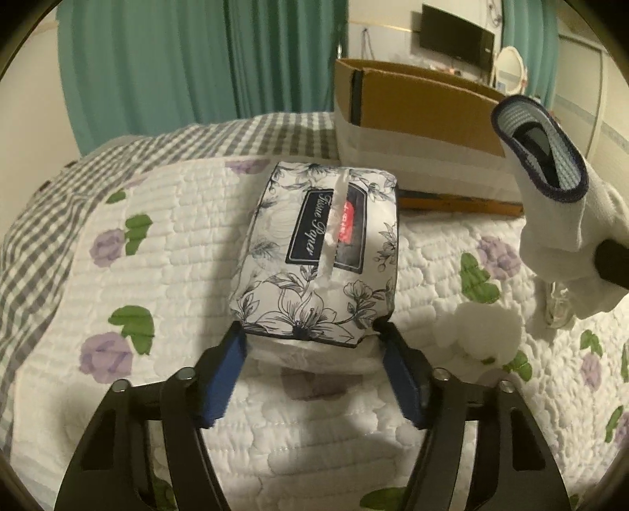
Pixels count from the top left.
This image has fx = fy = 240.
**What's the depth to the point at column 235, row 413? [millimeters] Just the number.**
104

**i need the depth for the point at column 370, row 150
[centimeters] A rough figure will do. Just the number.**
15

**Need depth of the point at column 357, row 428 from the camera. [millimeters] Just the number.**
100

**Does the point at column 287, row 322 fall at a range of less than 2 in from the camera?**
no

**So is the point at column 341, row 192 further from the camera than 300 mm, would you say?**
no

